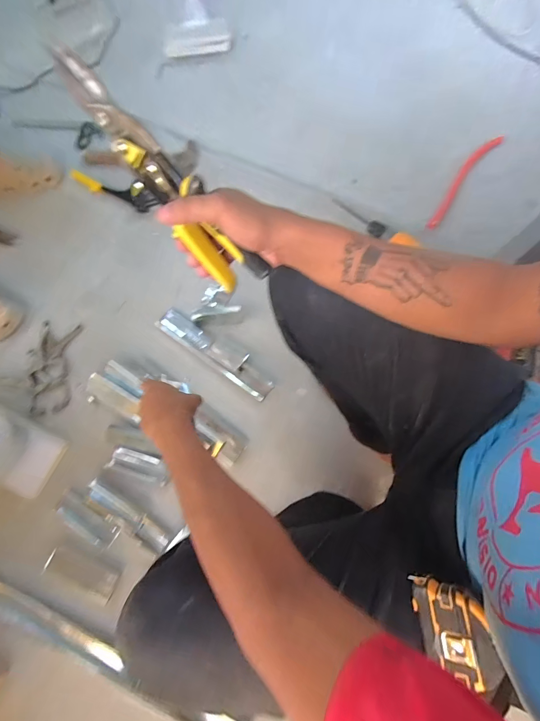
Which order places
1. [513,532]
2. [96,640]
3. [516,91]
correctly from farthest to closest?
1. [516,91]
2. [96,640]
3. [513,532]

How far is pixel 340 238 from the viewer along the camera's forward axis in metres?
0.318

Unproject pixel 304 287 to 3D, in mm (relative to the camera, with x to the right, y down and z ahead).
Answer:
(38, -81, 360)

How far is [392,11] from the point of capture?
1037 mm

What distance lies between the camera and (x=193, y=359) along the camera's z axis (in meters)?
0.734

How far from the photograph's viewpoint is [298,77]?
3.349ft

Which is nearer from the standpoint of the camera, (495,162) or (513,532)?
(513,532)

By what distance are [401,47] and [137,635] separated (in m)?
1.488

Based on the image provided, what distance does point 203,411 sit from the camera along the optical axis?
0.716 meters

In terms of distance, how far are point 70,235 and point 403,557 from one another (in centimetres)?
94.2

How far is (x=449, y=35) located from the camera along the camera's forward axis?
99.9 centimetres

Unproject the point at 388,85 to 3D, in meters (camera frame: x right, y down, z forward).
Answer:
(0.362, -0.842, 0.988)

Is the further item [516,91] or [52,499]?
[516,91]

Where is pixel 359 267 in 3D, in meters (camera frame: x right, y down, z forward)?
(0.091, -0.094, 0.326)

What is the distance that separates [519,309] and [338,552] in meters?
0.315

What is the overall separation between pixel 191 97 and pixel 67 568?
4.281 feet

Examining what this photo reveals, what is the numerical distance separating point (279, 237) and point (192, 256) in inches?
4.29

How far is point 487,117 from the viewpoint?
948 millimetres

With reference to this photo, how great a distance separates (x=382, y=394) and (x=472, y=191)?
30.60 inches

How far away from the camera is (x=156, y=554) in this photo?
0.628 meters

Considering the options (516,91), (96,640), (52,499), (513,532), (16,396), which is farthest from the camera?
(516,91)

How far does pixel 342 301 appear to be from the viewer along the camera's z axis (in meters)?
0.360

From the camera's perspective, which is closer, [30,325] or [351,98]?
[30,325]
